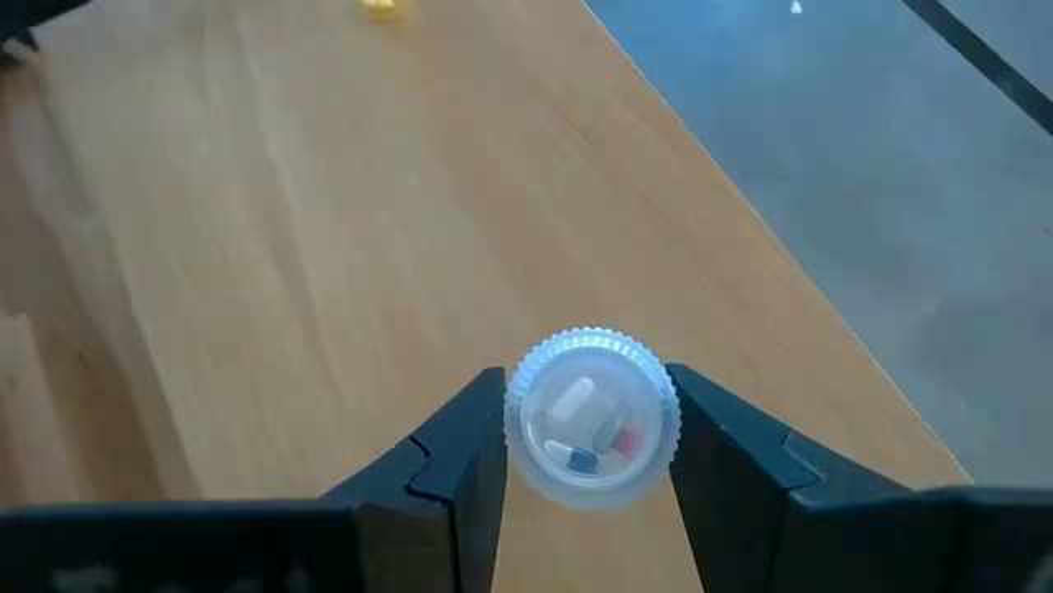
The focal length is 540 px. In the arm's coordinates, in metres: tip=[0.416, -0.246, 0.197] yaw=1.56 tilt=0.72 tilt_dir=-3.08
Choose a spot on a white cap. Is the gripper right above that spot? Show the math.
White cap: at (589, 397)
Going straight down, the gripper lands at: (589, 388)
Error right in the picture ~ -0.001 m
Error up in the picture ~ -0.005 m
Picture right, in the arm's axes = (cos(yaw), sin(yaw)) = (cos(1.56), sin(1.56)) = (0.011, 1.000)
Picture up, in the arm's axes = (-sin(yaw), cos(yaw)) = (-1.000, 0.011)
Move = error right * picture right + error up * picture up = -0.001 * (0.011, 1.000) + (-0.005) * (-1.000, 0.011) = (0.005, -0.001) m
New position = tip + move = (0.416, -0.246) + (0.005, -0.001) = (0.421, -0.247) m
Distance to move = sqrt(0.005**2 + (-0.001)**2) = 0.005 m
Lined up (within 0.02 m)? 0.005 < 0.02, so yes
